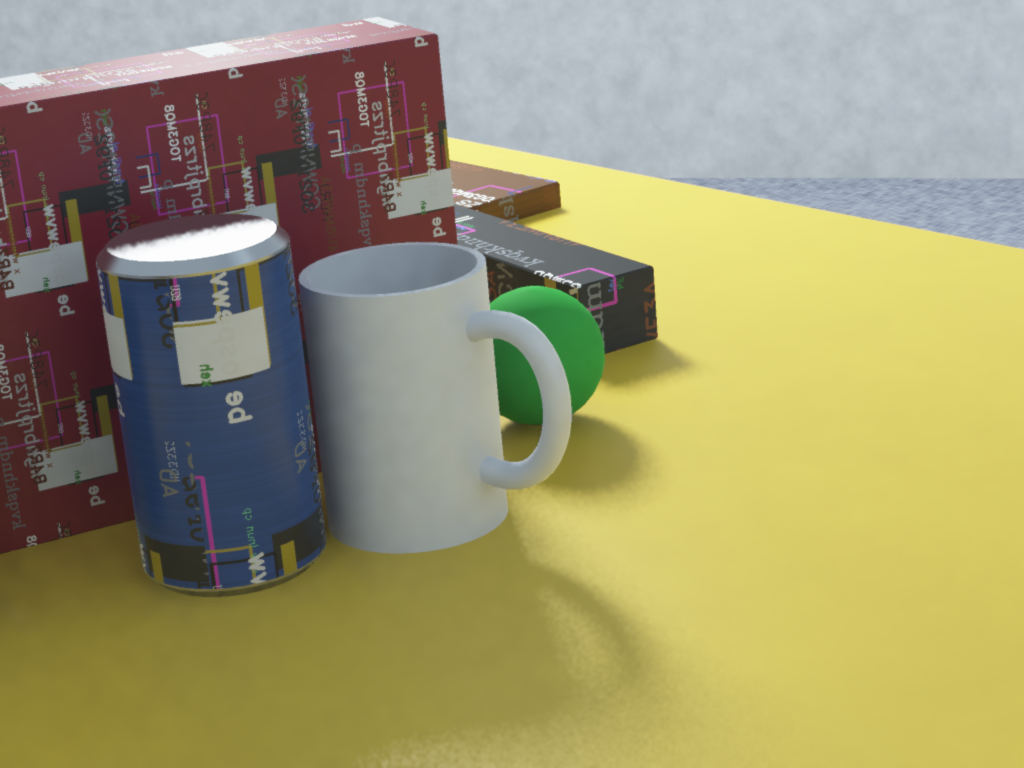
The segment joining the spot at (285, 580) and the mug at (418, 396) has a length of 80 mm.
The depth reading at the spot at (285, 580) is 729 mm.
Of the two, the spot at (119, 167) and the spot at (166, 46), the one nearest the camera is the spot at (119, 167).
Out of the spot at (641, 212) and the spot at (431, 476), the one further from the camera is the spot at (641, 212).
